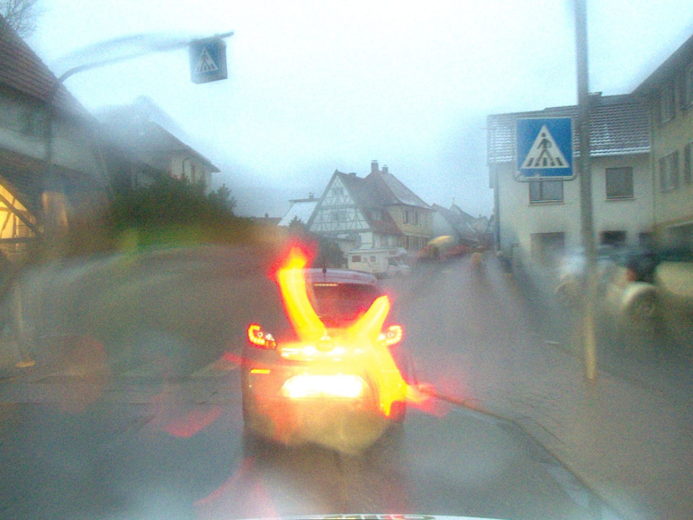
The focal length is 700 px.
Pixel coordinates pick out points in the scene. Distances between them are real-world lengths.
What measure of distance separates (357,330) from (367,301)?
0.94ft

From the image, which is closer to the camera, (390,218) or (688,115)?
(688,115)

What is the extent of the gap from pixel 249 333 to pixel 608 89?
18.4ft

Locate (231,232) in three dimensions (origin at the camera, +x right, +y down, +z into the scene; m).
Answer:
(-4.47, -1.02, 27.24)

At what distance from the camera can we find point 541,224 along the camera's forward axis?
110 feet

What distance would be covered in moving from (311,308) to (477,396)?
2805mm

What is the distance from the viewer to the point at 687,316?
13326 millimetres

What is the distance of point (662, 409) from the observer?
697 cm

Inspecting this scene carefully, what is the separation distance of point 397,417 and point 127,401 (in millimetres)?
3486

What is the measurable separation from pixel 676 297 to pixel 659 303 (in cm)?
32

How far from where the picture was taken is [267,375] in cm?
616

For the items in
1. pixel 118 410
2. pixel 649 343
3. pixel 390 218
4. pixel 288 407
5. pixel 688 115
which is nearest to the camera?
pixel 288 407

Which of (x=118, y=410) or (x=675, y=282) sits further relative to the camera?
(x=675, y=282)

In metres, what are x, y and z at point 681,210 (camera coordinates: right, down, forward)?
(11.59, -1.63, 24.23)

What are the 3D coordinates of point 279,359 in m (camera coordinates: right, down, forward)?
(-0.60, 0.84, 6.21)

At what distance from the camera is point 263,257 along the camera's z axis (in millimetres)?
31912

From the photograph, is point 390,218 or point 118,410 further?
point 390,218

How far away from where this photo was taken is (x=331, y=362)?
20.3 ft

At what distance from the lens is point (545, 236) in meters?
33.6

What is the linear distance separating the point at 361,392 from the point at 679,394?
3.83 meters

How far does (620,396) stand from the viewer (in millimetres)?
7676

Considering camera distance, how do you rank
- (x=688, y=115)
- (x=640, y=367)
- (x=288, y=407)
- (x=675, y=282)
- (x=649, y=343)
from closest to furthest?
1. (x=288, y=407)
2. (x=640, y=367)
3. (x=649, y=343)
4. (x=675, y=282)
5. (x=688, y=115)

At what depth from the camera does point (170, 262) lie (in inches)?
986
